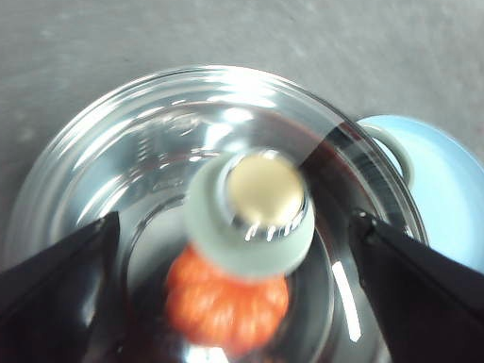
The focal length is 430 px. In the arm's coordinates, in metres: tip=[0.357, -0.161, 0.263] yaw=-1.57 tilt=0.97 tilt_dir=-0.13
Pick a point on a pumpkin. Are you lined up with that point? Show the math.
Pumpkin: at (219, 310)
Where the gripper would land if lowered vertically: (188, 326)
Offset right in the picture ≈ 0.017 m
Offset up in the picture ≈ 0.008 m
Picture right, in the arm's axes = (cos(yaw), sin(yaw)) = (cos(-1.57), sin(-1.57)) = (0.001, -1.000)
Picture up, in the arm's axes = (-sin(yaw), cos(yaw)) = (1.000, 0.001)
Move = offset right × picture right + offset up × picture up = 0.017 × (0.001, -1.000) + 0.008 × (1.000, 0.001) = (0.008, -0.017) m
New position = tip + move = (0.357, -0.161) + (0.008, -0.017) = (0.365, -0.178) m
Length of the move = √(0.008² + (-0.017)²) = 0.019 m
Lined up (within 0.02 m)? 0.019 < 0.02, so yes
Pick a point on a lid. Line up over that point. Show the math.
Lid: at (130, 155)
Where the gripper would land if lowered vertically: (188, 326)
Offset right in the picture ≈ -0.049 m
Offset up in the picture ≈ 0.109 m
Picture right, in the arm's axes = (cos(yaw), sin(yaw)) = (cos(-1.57), sin(-1.57)) = (0.001, -1.000)
Picture up, in the arm's axes = (-sin(yaw), cos(yaw)) = (1.000, 0.001)
Move = offset right × picture right + offset up × picture up = -0.049 × (0.001, -1.000) + 0.109 × (1.000, 0.001) = (0.109, 0.049) m
New position = tip + move = (0.357, -0.161) + (0.109, 0.049) = (0.466, -0.112) m
Length of the move = √(0.109² + 0.049²) = 0.120 m
Lined up before moving (within 0.02 m)? 0.120 ≥ 0.02, so no
